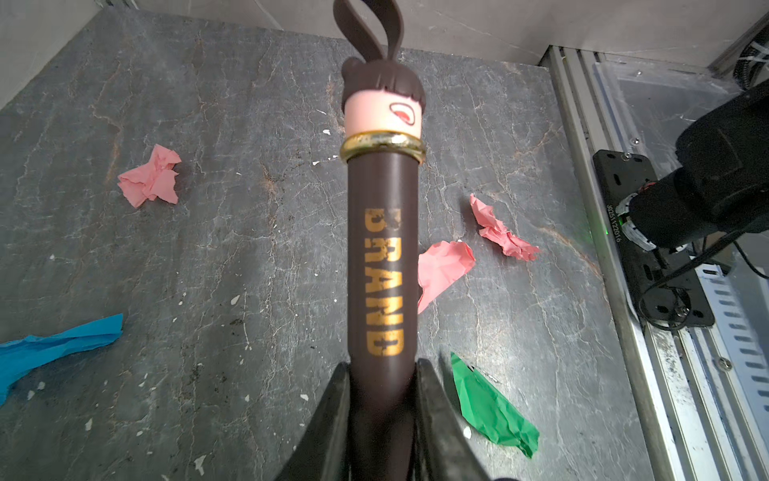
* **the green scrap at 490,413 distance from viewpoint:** 8 inches
